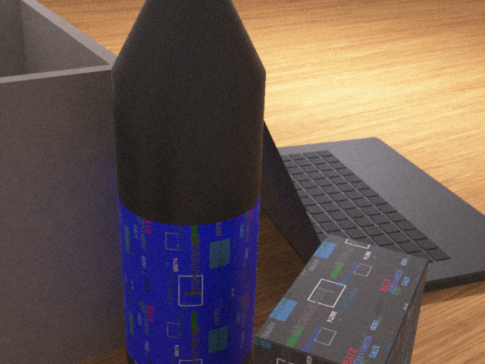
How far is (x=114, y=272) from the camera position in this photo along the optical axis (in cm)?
47.8

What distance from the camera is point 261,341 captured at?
0.300 meters

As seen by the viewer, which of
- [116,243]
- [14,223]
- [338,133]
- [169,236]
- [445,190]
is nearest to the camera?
[169,236]

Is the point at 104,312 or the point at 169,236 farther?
the point at 104,312

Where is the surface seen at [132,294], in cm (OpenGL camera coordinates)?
(-6.8, -7.0, -41.1)

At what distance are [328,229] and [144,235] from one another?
311mm

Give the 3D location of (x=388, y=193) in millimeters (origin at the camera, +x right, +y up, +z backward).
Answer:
(163, -13, -737)

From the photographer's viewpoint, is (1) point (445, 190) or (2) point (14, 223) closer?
(2) point (14, 223)

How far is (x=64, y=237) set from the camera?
445mm

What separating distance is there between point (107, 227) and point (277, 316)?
18.5 centimetres

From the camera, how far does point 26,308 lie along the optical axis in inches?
17.78

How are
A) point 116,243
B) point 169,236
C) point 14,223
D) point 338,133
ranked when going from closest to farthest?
point 169,236 < point 14,223 < point 116,243 < point 338,133

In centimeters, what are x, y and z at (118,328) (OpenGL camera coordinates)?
(-9.4, -11.1, -50.0)

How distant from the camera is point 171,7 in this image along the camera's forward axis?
0.341 metres

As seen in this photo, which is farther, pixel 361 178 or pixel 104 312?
pixel 361 178

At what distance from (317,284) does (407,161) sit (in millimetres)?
515

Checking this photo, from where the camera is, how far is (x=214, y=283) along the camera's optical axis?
0.393m

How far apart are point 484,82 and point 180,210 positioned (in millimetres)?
953

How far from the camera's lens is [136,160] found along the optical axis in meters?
0.365

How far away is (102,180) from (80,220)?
0.031 metres

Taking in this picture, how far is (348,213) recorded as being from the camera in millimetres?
690

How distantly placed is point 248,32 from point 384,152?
70.5 cm

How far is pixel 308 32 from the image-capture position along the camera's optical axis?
4.854ft
